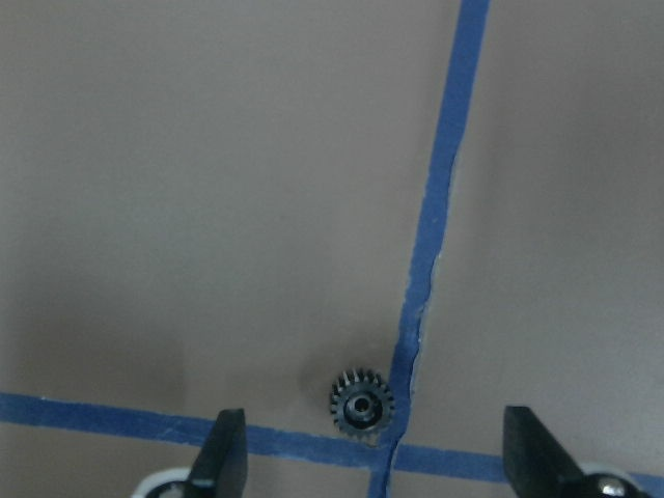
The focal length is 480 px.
What vertical correction in the tool frame aligns the tool tip with the small dark toothed gear in millimetres? 5 millimeters up
From where this photo was taken, how far away is the small dark toothed gear in millimetres? 168 millimeters
lateral offset of the small dark toothed gear from the gripper fingers in millimetres? 3 millimeters to the left
